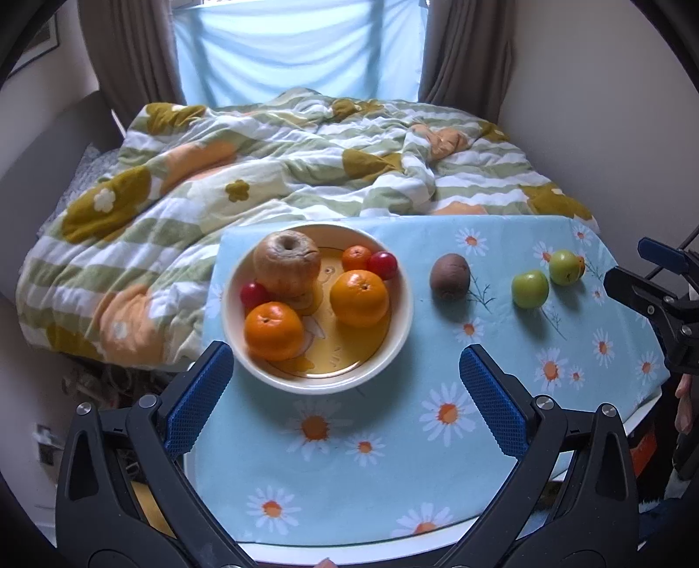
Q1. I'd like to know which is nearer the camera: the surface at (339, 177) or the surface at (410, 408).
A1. The surface at (410, 408)

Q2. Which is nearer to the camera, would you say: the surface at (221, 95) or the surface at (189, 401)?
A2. The surface at (189, 401)

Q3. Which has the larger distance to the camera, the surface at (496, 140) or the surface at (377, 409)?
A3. The surface at (496, 140)

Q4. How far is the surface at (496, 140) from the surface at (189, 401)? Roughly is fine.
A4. 121 cm

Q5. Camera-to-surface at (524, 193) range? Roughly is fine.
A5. 65 cm

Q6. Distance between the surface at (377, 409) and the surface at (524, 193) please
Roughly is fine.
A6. 73 cm

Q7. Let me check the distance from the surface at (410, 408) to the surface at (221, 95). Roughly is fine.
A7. 157 cm

